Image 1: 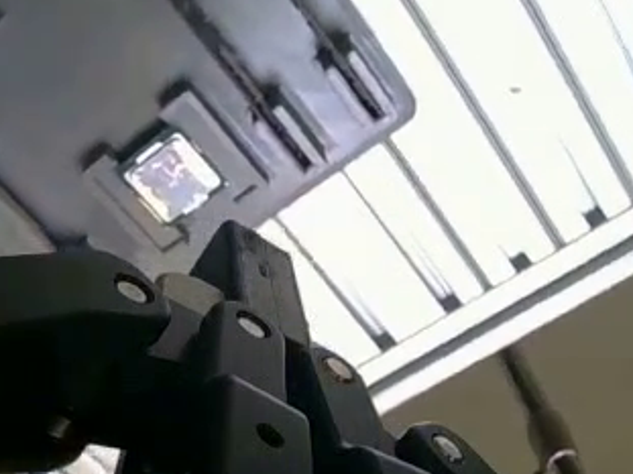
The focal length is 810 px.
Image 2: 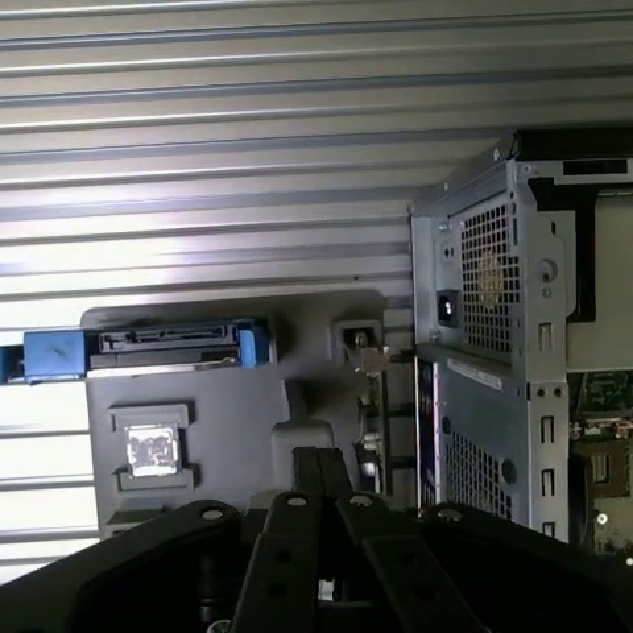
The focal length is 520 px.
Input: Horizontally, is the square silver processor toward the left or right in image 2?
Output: Left.
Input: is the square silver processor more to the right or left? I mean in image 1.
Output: Left.
